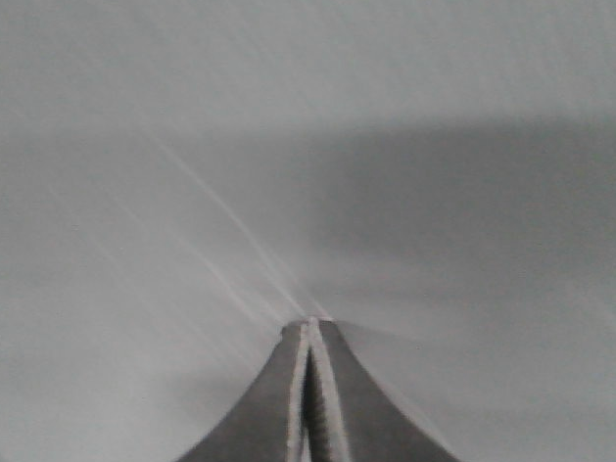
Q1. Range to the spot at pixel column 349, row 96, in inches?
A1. 4.3

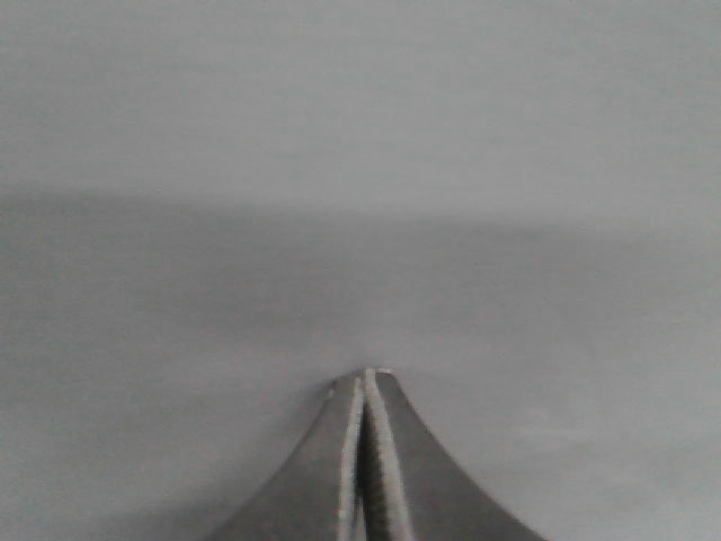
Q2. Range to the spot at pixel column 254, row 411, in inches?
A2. 4.3

